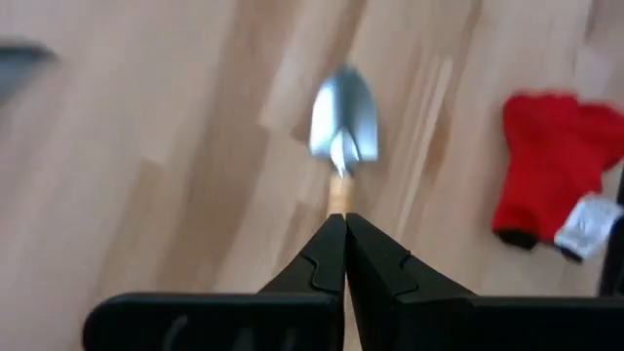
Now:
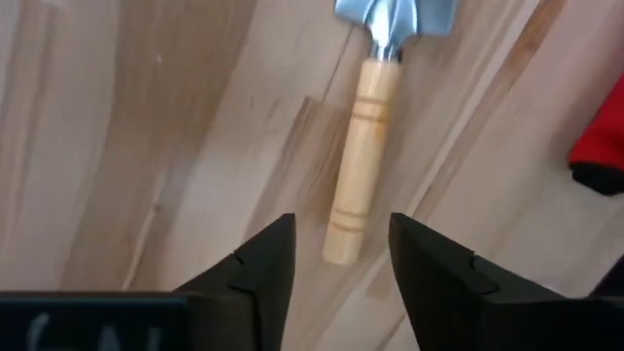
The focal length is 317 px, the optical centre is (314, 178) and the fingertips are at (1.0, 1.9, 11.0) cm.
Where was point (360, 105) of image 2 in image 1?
[332, 203]
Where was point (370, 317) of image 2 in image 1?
out of view
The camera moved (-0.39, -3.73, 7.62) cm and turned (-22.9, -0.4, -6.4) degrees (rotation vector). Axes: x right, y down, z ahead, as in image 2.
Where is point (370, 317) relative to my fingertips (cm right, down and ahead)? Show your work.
In image 1: out of view, so can't triangulate
Depth ≈ 21.6 cm
Right of the camera = (x − centre x) × depth ÷ focal length = (370 − 314) × 21.6 ÷ 317 = 3.8 cm
Down from the camera = (y − centre y) × depth ÷ focal length = (317 − 178) × 21.6 ÷ 317 = 9.5 cm
Offset = (right, down, depth) − fingertips = (3.8, 9.5, 21.6) − (1.0, 1.9, 11.0) = (2.8, 7.6, 10.6) cm
Between the fingers? no
